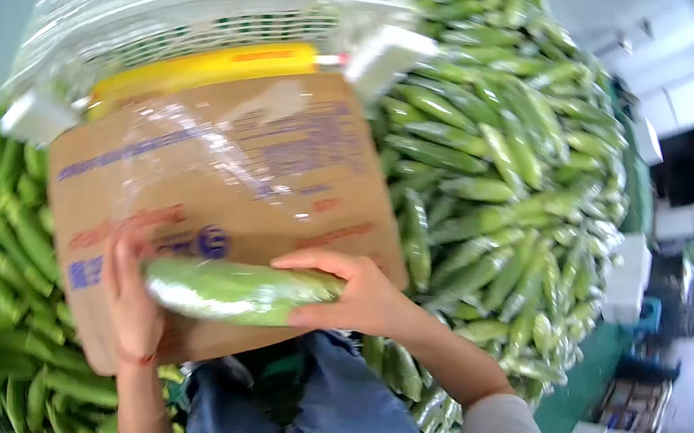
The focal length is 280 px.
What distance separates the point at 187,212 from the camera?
29.0cm

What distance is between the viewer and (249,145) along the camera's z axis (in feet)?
1.056

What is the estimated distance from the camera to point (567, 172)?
0.576 metres

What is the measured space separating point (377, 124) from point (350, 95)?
0.302 metres

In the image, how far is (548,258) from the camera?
60.0 cm

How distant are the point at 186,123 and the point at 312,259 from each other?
9.28 inches

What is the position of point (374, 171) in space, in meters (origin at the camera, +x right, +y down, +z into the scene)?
(0.038, -0.063, 0.387)

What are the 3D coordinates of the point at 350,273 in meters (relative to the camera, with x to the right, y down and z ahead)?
(0.003, 0.049, 0.239)

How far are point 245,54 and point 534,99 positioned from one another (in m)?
0.704

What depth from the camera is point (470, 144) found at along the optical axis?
0.629 metres

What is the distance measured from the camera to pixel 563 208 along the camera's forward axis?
1.981 ft

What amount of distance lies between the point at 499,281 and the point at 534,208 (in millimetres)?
217

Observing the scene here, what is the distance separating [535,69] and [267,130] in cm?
73.7

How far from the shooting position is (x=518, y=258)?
0.608 m

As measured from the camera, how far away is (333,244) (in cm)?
35.0

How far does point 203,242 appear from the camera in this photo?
0.295 m

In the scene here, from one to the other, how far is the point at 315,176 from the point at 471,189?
1.499ft

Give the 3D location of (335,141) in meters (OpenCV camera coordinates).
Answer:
(-0.016, -0.101, 0.369)
